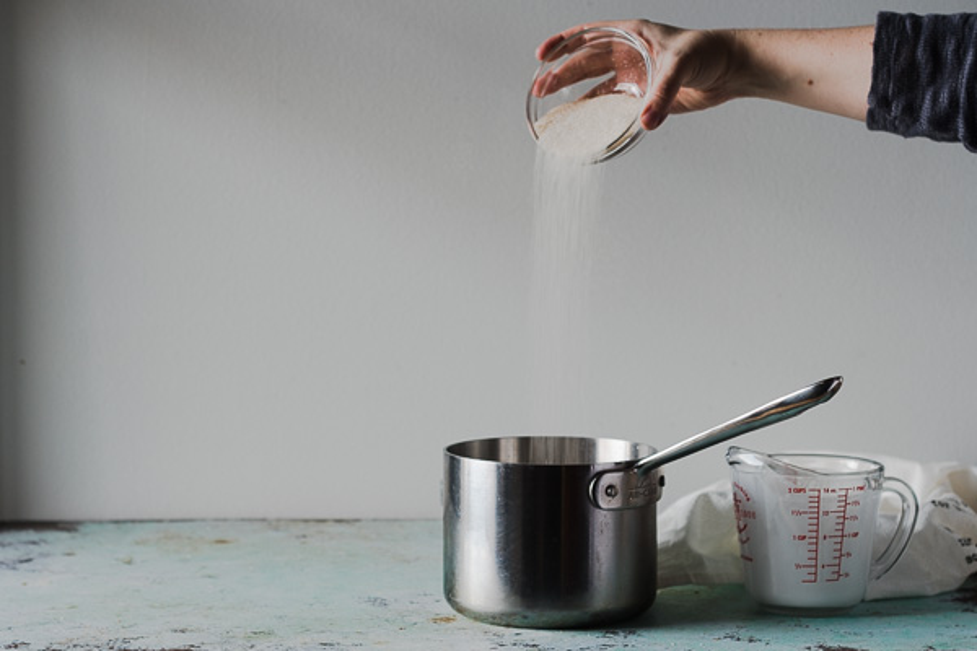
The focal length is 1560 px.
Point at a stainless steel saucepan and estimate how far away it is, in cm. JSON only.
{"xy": [569, 521], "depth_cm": 108.4}
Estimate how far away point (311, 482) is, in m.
1.440
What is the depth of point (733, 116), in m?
1.409
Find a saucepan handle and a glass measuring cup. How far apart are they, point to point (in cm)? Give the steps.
Saucepan handle: at (757, 419), depth ≈ 104.7 cm
Glass measuring cup: at (813, 528), depth ≈ 111.8 cm
Gap across the image ≈ 9.8 cm
Depth gap = 111.8 - 104.7 = 7.1 cm
Distance = sqrt(gap across the image^2 + depth gap^2) = sqrt(9.8^2 + 7.1^2) = 12.1 cm
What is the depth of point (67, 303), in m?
1.426
